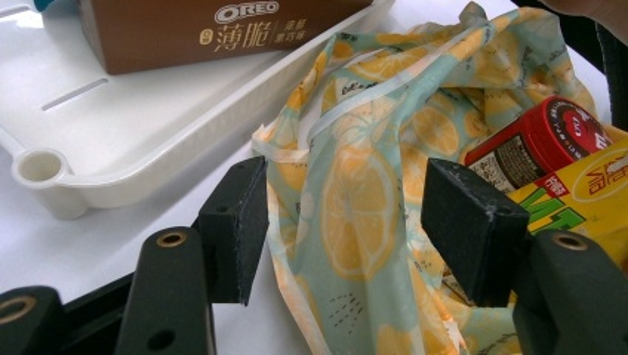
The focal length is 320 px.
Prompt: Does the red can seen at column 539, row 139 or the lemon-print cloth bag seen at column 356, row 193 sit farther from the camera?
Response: The red can.

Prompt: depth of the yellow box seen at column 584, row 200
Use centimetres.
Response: Roughly 15.2 cm.

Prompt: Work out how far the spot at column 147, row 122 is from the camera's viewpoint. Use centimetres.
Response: Roughly 17.9 cm.

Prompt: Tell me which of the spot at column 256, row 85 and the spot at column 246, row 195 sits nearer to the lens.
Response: The spot at column 246, row 195.

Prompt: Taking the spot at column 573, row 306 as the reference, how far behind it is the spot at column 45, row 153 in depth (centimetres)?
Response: Roughly 6.7 cm.

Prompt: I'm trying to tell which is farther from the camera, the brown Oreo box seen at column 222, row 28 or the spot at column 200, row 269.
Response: The brown Oreo box seen at column 222, row 28.

